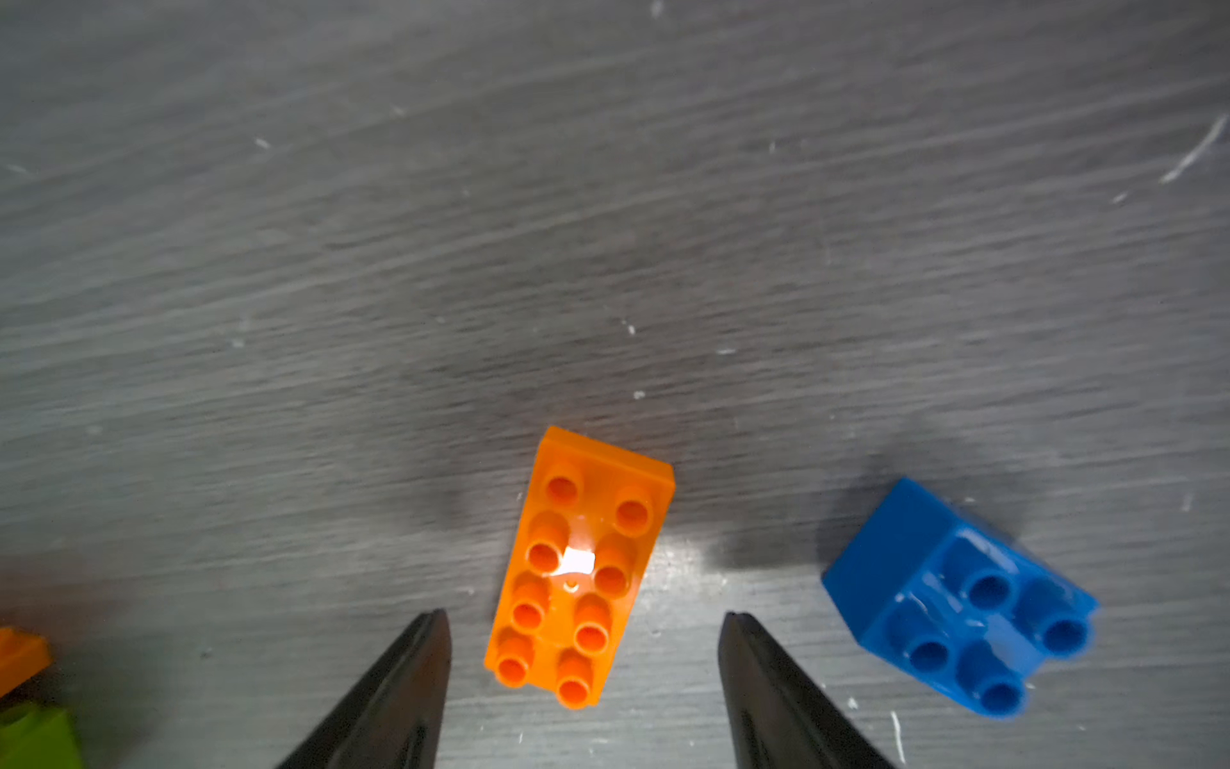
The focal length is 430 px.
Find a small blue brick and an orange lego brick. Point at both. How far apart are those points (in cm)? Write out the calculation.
Small blue brick: at (950, 604), depth ~ 8.3 cm
Orange lego brick: at (599, 492), depth ~ 9.7 cm
Gap in the image plane ~ 7.0 cm
Depth gap = 9.7 - 8.3 = 1.4 cm
Total distance = sqrt(gap in the image plane**2 + depth gap**2) = sqrt(7.0**2 + 1.4**2) = 7.1 cm
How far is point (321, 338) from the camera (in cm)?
10.7
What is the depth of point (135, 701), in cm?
15.1
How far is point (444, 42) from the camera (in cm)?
8.8
